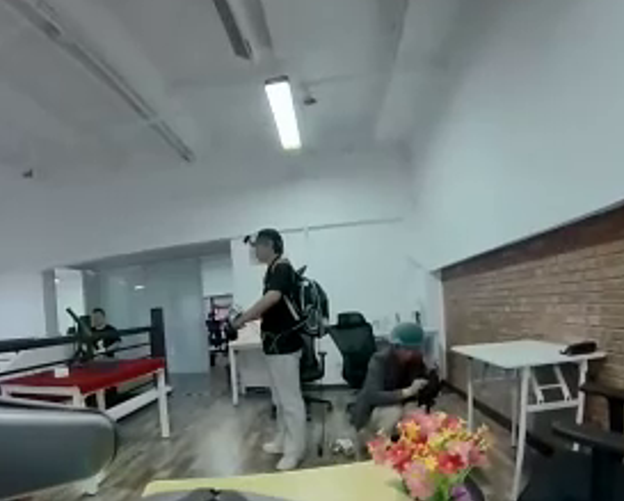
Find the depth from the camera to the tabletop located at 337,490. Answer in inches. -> ~22.3 inches
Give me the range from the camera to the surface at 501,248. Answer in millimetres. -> ~2674 millimetres
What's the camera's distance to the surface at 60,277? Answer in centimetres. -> ~472.9 centimetres
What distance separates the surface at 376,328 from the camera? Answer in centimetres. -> ~430.7 centimetres
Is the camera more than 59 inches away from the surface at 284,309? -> Yep
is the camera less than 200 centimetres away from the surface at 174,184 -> Nope
